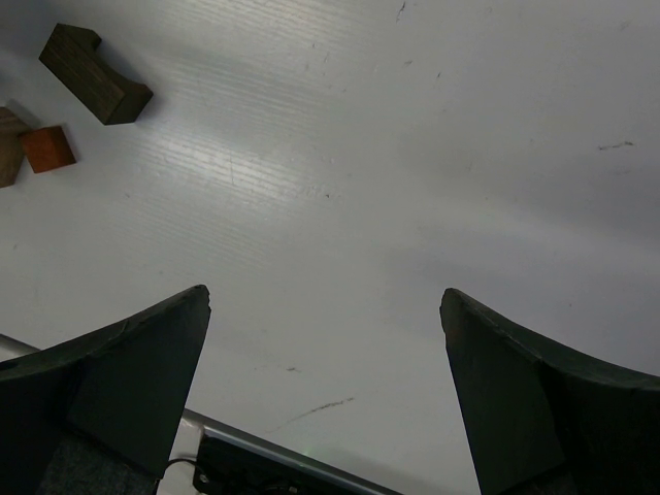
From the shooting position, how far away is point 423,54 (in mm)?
243

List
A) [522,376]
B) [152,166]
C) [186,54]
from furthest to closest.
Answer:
[152,166] > [186,54] > [522,376]

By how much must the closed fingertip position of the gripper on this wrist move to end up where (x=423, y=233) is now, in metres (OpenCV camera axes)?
(0.064, -0.027, 0.132)

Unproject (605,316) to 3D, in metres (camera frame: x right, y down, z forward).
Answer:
(0.183, 0.048, 0.275)

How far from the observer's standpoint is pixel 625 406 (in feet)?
0.171

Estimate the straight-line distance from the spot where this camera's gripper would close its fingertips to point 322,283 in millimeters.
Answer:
163

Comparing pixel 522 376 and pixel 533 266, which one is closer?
pixel 522 376

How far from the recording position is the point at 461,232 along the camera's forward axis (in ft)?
0.905

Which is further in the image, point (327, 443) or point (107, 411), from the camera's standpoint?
point (327, 443)

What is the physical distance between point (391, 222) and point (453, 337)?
0.158 m

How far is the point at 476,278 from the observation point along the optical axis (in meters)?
0.285

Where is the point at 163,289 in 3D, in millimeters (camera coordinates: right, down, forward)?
(-150, 38, 345)

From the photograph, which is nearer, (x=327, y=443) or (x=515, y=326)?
(x=515, y=326)

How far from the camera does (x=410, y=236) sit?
11.18 inches

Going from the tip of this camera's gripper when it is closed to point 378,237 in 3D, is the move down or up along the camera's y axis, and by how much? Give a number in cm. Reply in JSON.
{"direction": "up", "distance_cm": 2.4}

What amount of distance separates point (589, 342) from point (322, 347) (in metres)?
0.197

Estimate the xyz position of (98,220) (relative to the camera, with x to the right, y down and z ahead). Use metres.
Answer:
(-0.200, -0.021, 0.334)

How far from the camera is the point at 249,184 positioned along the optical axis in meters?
0.295

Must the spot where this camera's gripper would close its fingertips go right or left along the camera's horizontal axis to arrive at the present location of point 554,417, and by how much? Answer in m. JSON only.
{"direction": "right", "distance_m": 0.043}

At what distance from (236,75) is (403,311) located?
0.671ft

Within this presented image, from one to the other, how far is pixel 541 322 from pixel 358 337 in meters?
0.135

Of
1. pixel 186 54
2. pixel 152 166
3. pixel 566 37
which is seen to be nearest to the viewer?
pixel 566 37

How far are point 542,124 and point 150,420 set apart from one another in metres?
0.251

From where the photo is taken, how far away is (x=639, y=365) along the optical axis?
281 mm

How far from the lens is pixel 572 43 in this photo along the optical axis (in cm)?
22.6

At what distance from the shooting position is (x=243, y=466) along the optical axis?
0.391 metres

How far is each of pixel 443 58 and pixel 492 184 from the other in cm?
8.3
